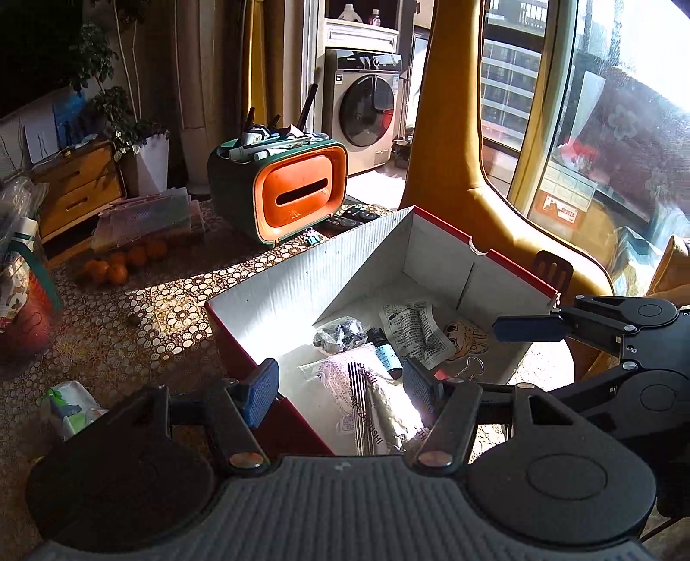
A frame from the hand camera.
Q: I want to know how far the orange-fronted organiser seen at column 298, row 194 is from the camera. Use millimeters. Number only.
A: 474
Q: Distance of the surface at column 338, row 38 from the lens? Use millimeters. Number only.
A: 1389
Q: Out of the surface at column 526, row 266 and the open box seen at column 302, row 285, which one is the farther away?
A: surface at column 526, row 266
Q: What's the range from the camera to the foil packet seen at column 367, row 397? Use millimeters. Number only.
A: 254
